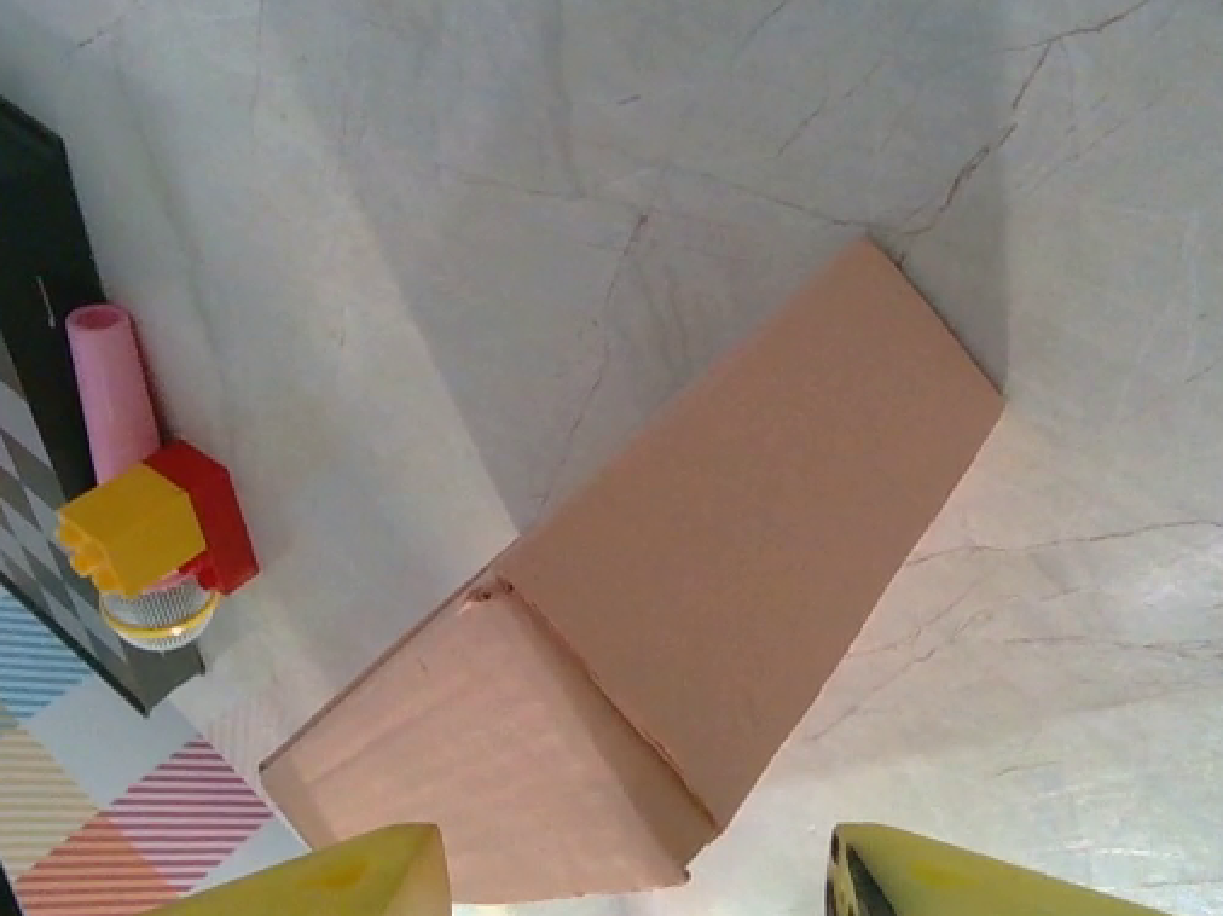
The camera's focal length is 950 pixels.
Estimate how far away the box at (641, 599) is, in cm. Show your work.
Real size ≈ 4.0 cm
Opposite edges: (562, 509), (774, 750)
Size in the image = √((774 − 562)² + (750 − 509)²) = 321 px
Depth = focal length × real size / size in the image = 950 × 4.0 / 321 = 11.8 cm
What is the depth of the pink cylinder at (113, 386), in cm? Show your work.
Real size ≈ 6.8 cm
Opposite edges: (96, 304), (130, 467)
Size in the image = √((130 − 96)² + (467 − 304)²) = 167 px
Depth = focal length × real size / size in the image = 950 × 6.8 / 167 = 38.7 cm
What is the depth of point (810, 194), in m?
0.169
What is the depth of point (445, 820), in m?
0.156
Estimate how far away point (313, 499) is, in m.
0.360
